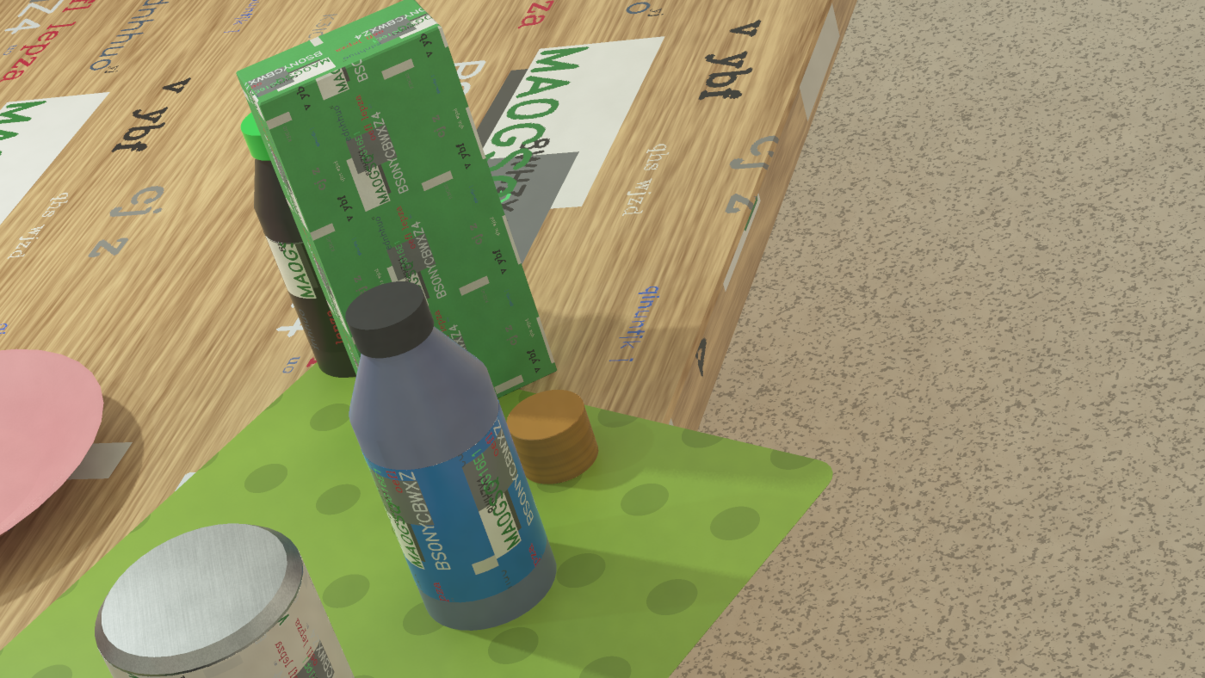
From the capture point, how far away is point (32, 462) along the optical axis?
41.63 inches

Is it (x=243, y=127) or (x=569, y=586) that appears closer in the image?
(x=569, y=586)

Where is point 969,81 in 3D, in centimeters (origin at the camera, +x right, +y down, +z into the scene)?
(38.5, -27.0, 237.1)

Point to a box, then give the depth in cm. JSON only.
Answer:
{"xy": [398, 184], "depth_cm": 93.9}

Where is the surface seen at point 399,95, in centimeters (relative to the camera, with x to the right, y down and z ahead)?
(-8.3, -9.9, 92.2)

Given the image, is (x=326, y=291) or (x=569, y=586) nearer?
(x=569, y=586)

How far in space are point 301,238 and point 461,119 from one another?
11.4 cm

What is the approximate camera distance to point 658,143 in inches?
45.57

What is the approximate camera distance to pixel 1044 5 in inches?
96.89

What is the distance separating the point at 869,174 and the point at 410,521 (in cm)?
147.7

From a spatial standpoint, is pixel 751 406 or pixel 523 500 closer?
pixel 523 500

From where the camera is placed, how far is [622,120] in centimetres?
118.7

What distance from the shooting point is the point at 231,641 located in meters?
0.739

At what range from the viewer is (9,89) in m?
1.428

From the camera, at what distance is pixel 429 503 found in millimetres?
846

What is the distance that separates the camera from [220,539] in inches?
30.85

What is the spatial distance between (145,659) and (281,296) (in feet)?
1.343

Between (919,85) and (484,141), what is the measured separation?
4.130 feet
